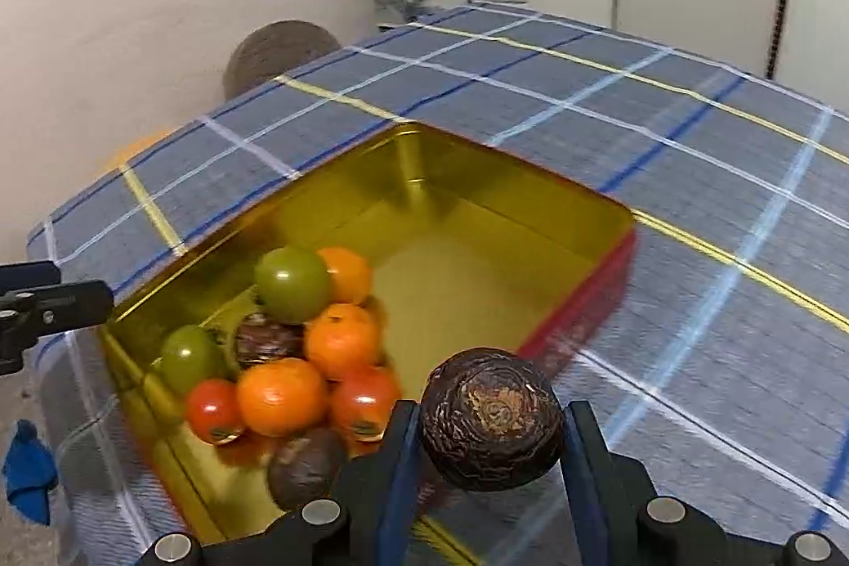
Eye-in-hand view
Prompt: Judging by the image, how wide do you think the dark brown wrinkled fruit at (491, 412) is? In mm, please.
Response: 32 millimetres

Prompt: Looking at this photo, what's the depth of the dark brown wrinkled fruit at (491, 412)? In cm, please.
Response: 11 centimetres

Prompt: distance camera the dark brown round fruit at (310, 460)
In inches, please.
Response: 7 inches

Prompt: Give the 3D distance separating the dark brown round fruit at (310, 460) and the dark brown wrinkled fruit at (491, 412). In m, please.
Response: 0.10 metres

